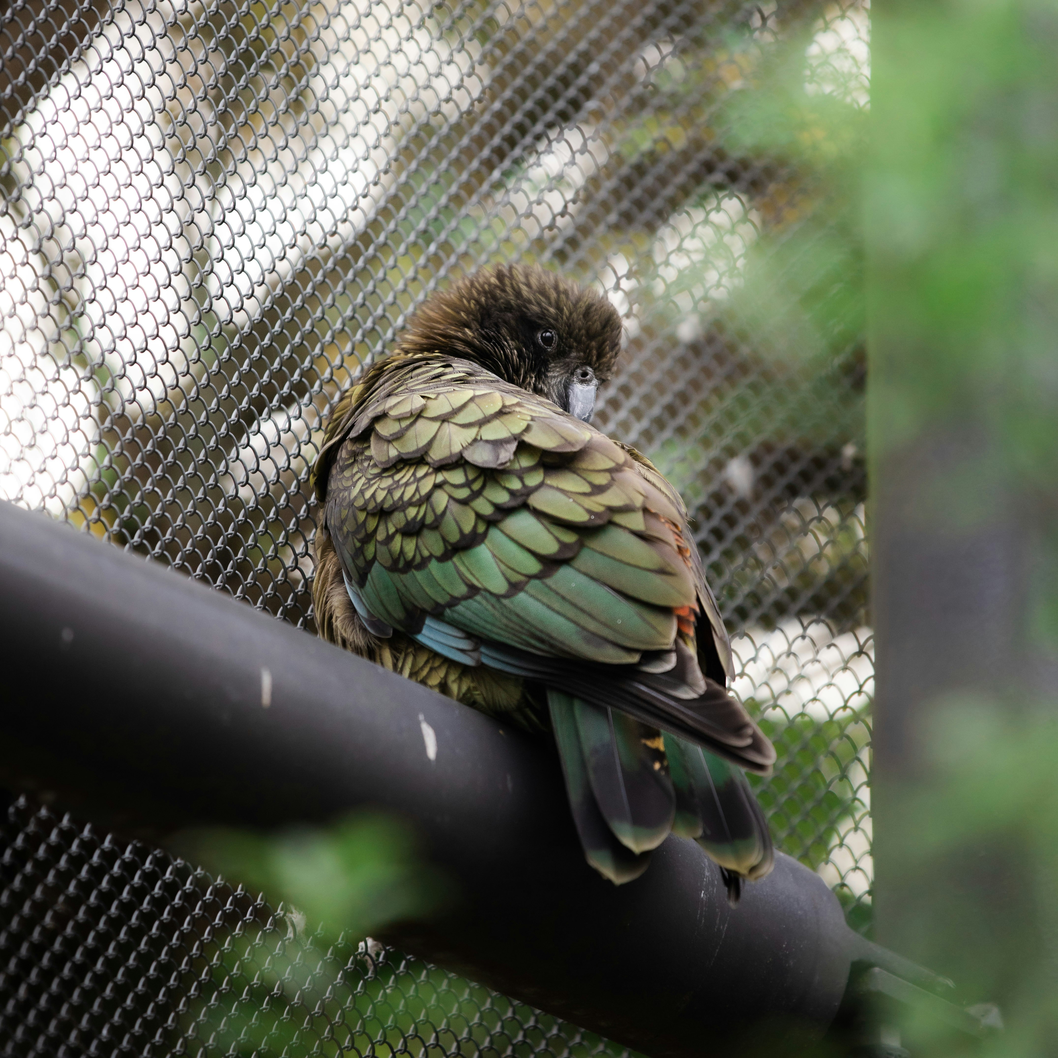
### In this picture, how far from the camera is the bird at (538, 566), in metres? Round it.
About 0.88 m.

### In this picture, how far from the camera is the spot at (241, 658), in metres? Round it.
About 0.64 m.

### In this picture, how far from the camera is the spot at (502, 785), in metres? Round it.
About 0.75 m.

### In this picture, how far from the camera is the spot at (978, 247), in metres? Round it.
About 0.67 m.

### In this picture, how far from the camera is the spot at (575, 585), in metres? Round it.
About 0.86 m.

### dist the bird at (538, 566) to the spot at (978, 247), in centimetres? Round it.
They're about 30 cm apart.

